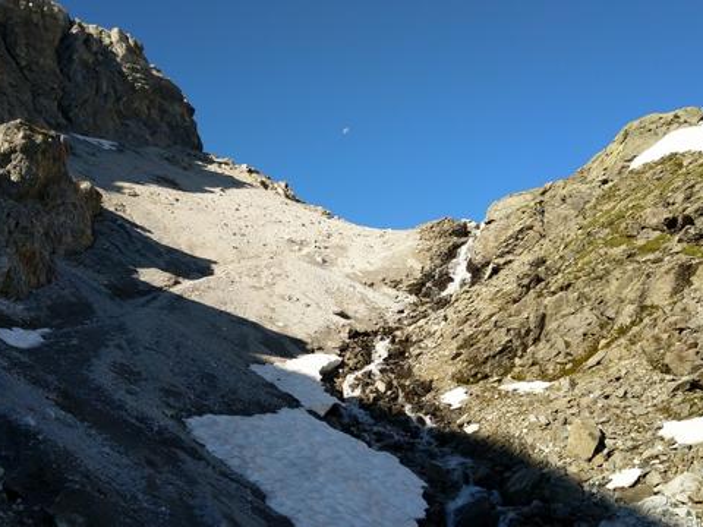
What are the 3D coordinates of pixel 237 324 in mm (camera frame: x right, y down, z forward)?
(-7881, 4217, 52243)

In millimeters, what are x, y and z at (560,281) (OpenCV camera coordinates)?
(11405, 1003, 42213)

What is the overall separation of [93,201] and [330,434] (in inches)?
1456

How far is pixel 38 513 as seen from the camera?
18.0 metres

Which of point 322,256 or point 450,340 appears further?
point 322,256

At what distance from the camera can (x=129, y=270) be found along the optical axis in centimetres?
5960

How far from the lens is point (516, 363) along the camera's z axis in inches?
1589

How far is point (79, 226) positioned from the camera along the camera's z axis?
192ft

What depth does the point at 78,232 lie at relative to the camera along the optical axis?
58.1 metres

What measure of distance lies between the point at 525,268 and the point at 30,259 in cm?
2991

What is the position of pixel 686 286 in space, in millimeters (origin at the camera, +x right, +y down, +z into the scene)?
(15075, 1025, 35090)

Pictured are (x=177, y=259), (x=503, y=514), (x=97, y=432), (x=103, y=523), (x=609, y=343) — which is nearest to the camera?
(x=103, y=523)

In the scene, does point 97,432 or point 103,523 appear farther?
point 97,432

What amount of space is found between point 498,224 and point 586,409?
3045 centimetres

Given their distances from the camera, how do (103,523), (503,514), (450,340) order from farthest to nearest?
1. (450,340)
2. (503,514)
3. (103,523)

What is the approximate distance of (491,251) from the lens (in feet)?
192

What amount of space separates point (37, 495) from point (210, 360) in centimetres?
2238

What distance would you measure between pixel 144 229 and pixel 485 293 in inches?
1408

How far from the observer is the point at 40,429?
21.2 m

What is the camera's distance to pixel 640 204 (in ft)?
145

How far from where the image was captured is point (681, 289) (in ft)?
116

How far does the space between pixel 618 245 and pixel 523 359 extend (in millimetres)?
8316

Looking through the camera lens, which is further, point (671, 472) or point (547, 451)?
point (547, 451)
